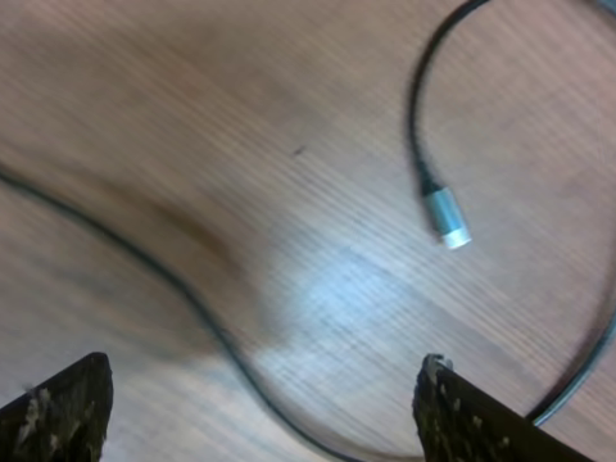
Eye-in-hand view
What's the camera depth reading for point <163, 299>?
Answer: Approx. 0.187 m
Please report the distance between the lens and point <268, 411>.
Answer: Approx. 0.199 m
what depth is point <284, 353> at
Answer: Approx. 0.199 m
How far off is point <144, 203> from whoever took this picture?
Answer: Approx. 0.184 m
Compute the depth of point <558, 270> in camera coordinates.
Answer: Approx. 0.227 m
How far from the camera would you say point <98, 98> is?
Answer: Approx. 0.179 m
